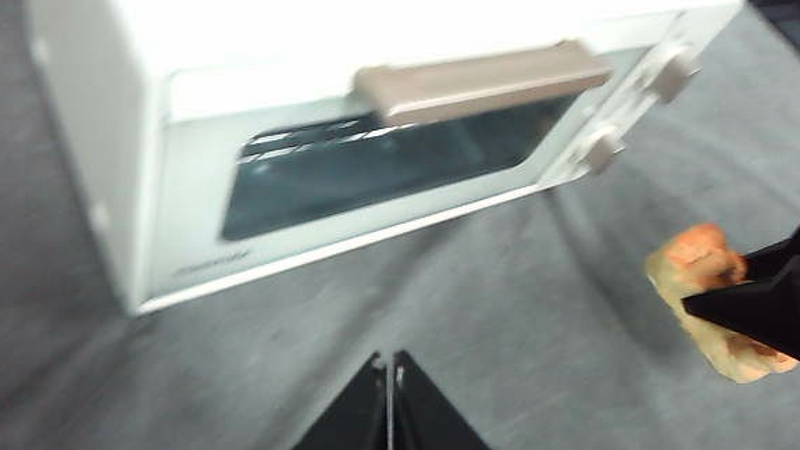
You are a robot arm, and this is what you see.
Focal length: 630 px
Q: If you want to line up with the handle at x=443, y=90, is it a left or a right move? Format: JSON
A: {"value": "right"}
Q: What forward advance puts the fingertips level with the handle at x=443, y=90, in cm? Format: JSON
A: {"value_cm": 14.5}
